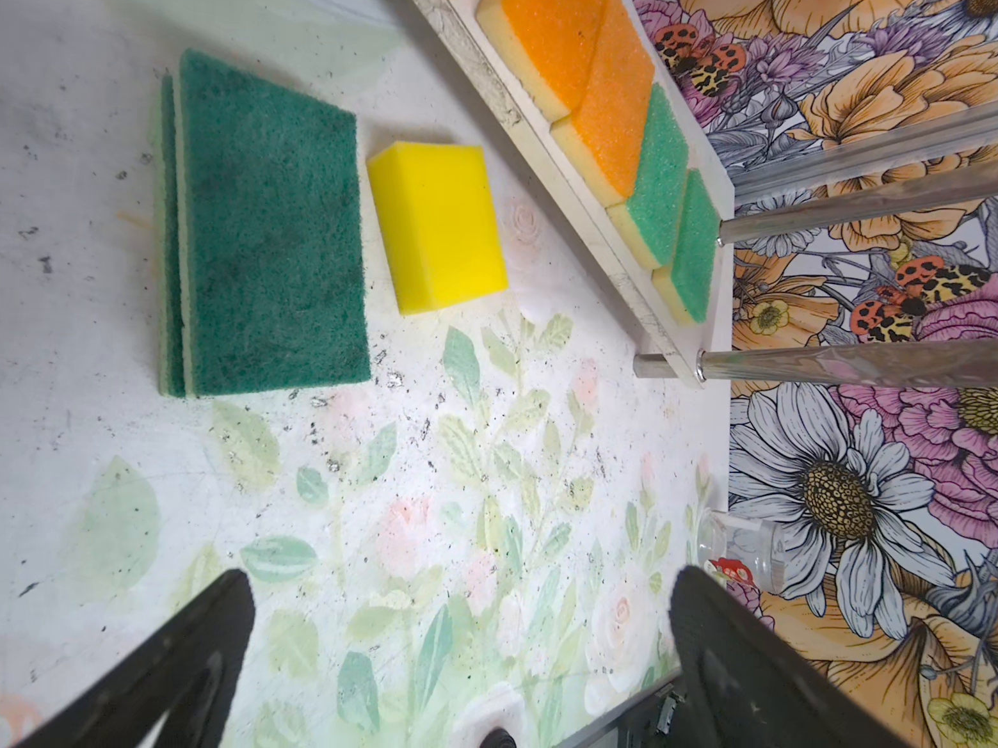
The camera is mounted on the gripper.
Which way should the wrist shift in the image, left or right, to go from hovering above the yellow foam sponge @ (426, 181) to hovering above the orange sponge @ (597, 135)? right
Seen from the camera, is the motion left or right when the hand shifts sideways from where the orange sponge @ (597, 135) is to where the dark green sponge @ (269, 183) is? left
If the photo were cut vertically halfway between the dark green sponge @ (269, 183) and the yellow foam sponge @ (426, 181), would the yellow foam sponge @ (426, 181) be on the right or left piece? right
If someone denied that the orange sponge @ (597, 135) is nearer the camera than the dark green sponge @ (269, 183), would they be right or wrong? right
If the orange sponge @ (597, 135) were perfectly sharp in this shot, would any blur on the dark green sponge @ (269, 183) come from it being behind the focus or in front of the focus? in front of the focus
